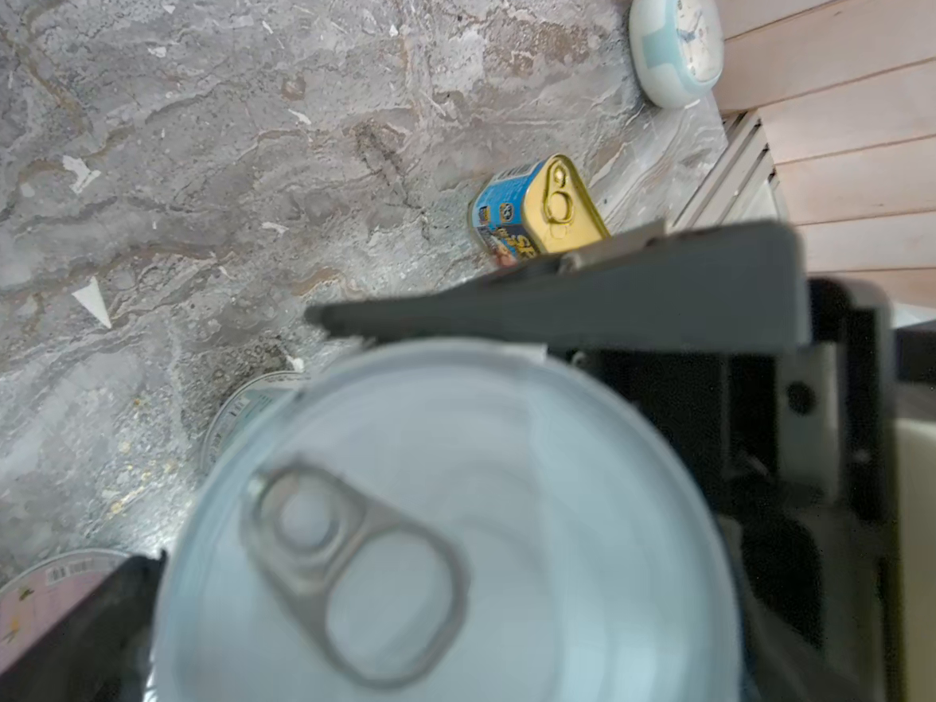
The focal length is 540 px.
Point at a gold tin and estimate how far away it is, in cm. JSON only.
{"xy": [542, 212], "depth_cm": 30.8}
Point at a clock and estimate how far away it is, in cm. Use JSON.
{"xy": [677, 38], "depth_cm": 42.4}
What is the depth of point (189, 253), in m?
0.240
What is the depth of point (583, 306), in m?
0.085
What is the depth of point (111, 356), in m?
0.221
